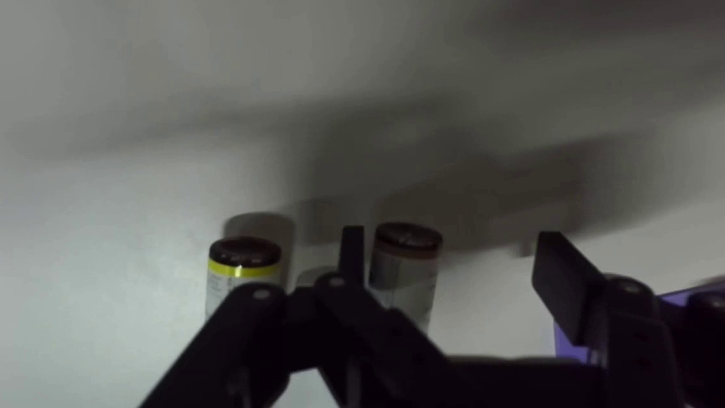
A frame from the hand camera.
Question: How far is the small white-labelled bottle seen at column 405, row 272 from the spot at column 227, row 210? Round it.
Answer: About 7 cm.

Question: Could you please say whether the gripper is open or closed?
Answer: The gripper is open, with a wide gap between its fingers.

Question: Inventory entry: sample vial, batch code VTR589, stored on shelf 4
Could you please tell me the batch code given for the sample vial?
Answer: The batch code for the sample vial is VTR589.

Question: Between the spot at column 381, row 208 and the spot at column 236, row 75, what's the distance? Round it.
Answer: About 7 cm.

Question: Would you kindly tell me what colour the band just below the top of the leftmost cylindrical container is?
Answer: The band is yellow.

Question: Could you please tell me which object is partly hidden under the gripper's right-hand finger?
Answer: The purple object

